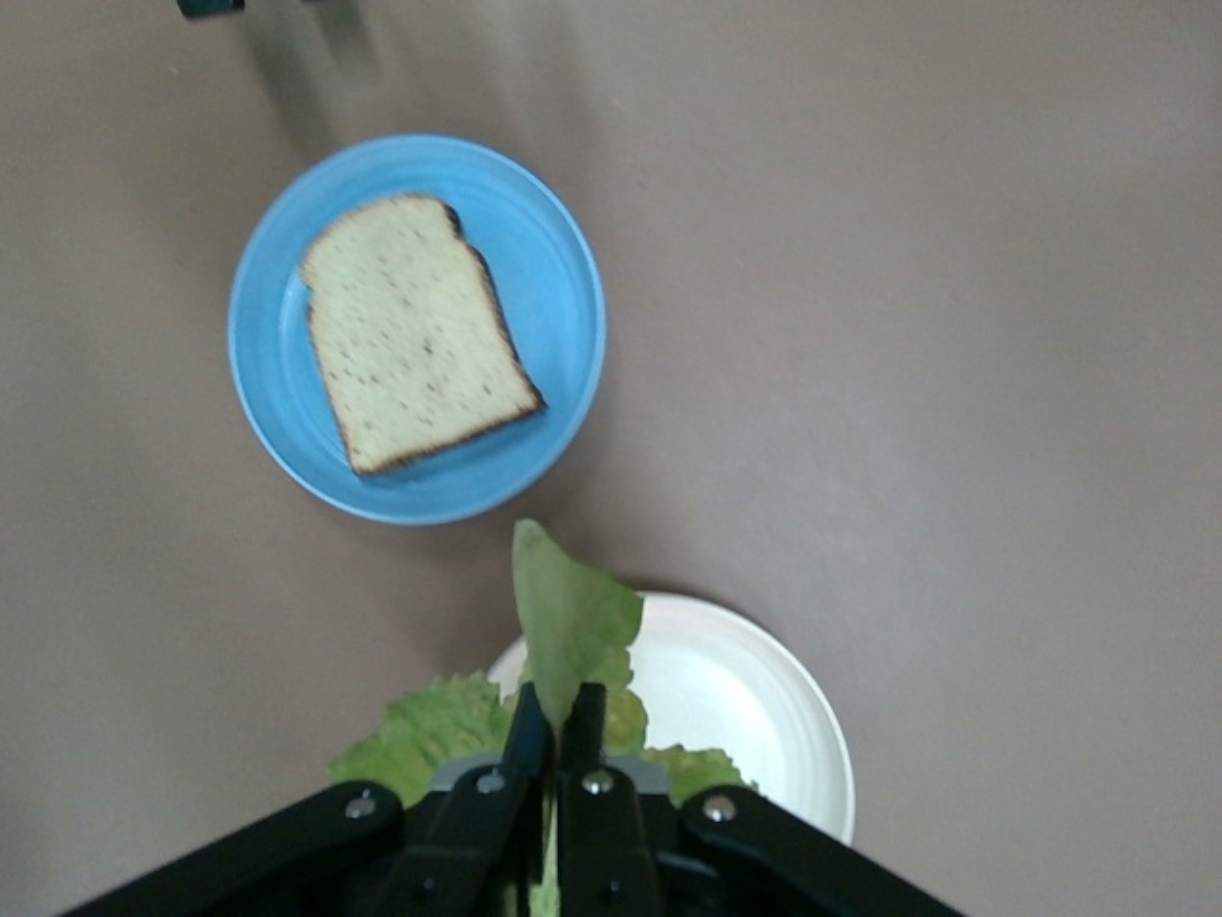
width of the blue plate seen at (x=531, y=247)?
20 centimetres
